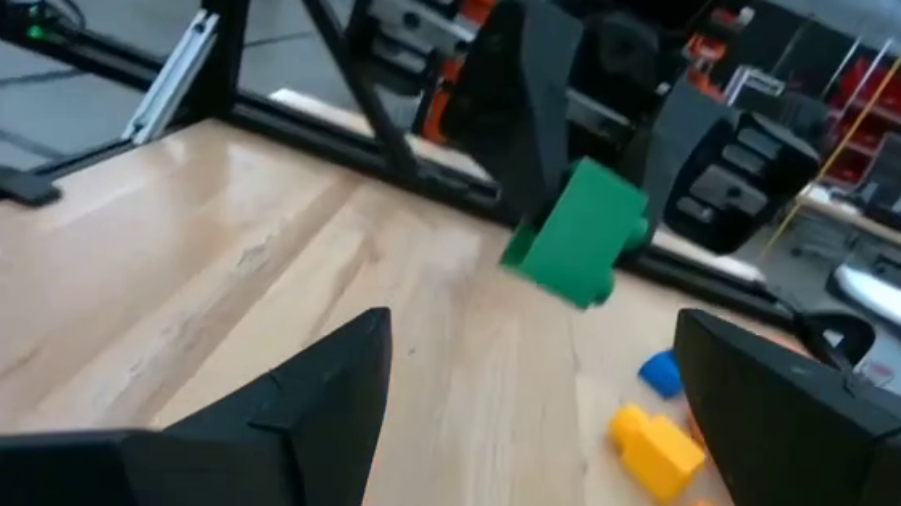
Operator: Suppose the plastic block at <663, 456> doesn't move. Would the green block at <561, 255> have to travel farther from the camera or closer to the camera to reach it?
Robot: farther
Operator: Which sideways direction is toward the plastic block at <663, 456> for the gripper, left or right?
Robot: right
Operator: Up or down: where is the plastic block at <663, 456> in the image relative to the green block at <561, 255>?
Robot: down
